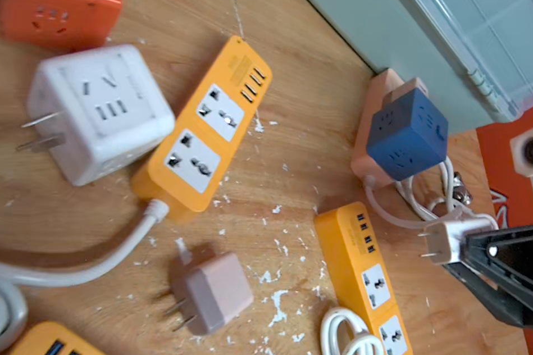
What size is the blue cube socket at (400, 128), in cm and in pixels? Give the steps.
True span ≈ 7.6 cm
Endpoints: (384, 108), (431, 167)
Span in the image = √((431 - 384)² + (167 - 108)²) = 75 px
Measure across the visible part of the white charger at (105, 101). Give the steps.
True span ≈ 8.2 cm
Endpoints: (22, 148), (152, 76)
Span in the image = √((152 - 22)² + (148 - 76)²) = 149 px
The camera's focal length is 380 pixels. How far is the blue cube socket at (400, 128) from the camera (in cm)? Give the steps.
Depth = focal length · true span / span in the image = 380 · 7.6 / 75 = 38.5 cm
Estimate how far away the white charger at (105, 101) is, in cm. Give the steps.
Depth = focal length · true span / span in the image = 380 · 8.2 / 149 = 20.9 cm
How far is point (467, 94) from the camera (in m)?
0.49
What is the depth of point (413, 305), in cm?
44.6
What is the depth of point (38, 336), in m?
0.18
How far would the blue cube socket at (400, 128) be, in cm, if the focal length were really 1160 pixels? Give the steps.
Depth = focal length · true span / span in the image = 1160 · 7.6 / 75 = 117.5 cm
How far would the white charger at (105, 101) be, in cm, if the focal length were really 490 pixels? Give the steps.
Depth = focal length · true span / span in the image = 490 · 8.2 / 149 = 27.0 cm
